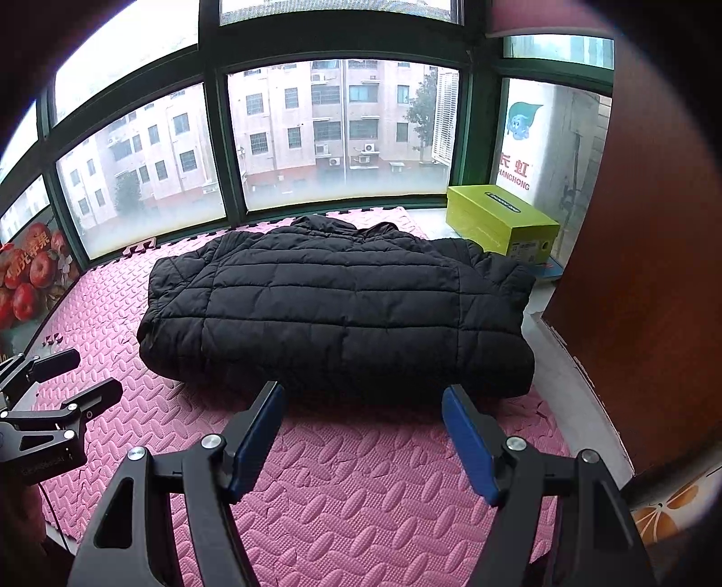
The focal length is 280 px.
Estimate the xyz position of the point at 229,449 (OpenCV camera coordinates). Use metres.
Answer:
(-0.039, 0.040, 0.066)

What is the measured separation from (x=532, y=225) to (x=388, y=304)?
0.273 metres

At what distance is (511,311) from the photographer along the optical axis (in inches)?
8.50

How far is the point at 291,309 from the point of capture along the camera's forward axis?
0.725 ft

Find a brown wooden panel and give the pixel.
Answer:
[631, 271]

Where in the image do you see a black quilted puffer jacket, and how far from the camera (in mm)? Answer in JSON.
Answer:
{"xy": [334, 307], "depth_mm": 222}

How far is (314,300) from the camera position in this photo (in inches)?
8.92

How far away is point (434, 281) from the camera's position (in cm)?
24.1

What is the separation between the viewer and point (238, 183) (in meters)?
0.472

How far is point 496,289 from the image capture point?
0.233m

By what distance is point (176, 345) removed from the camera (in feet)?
0.685

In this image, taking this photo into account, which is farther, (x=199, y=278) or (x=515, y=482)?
(x=199, y=278)

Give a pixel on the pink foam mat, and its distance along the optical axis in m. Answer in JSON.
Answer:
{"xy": [361, 474], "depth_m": 0.195}

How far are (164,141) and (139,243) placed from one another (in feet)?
0.842

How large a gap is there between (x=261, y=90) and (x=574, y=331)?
63.4 cm

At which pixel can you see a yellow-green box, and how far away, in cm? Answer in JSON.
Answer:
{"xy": [501, 221], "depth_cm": 34.4}

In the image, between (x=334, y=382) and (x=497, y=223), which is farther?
(x=497, y=223)

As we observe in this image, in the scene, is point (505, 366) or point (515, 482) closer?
point (515, 482)

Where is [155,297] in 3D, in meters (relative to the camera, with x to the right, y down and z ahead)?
(-0.225, -0.014, 0.239)

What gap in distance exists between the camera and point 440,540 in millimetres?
146

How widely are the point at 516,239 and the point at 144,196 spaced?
72.3 centimetres

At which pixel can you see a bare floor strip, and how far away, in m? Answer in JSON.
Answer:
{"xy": [566, 379], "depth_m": 0.253}
